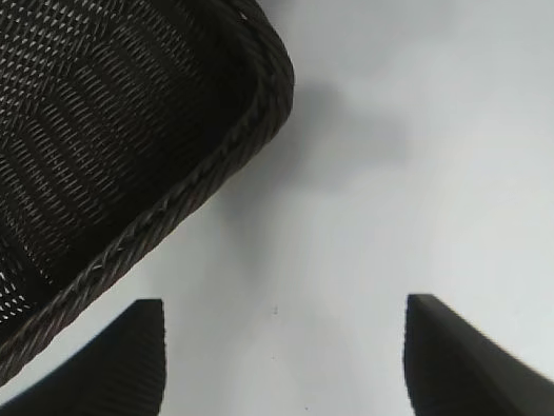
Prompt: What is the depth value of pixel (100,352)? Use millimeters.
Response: 94

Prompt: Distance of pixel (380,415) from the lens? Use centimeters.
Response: 30.4

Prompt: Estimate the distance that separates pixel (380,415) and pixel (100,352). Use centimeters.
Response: 24.5

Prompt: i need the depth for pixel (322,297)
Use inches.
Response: 12.3

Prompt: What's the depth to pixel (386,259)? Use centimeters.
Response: 30.4

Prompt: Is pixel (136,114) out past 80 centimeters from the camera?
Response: No.

